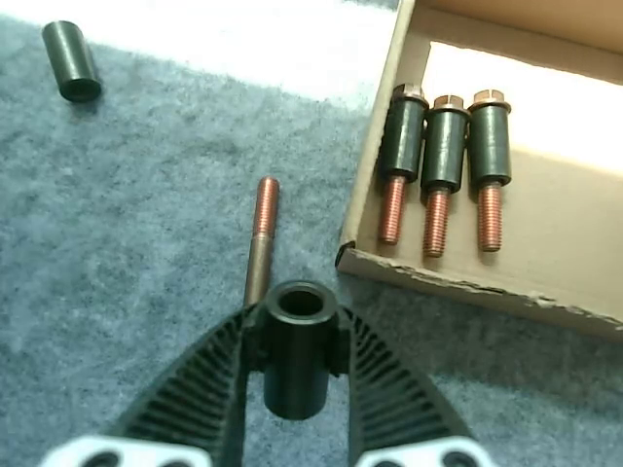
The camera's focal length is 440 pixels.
1. The loose sleeve seen at <71, 60>: how long?
~3.7 cm
2. Which is nearest the camera out of the black sleeve seen at <294, 348> and the loose bolt seen at <260, 240>?
the black sleeve
3. How wide must the gripper open to fit around the loose sleeve seen at <71, 60>?
~1.9 cm
4. Say the depth of the loose sleeve seen at <71, 60>.
~19.9 cm
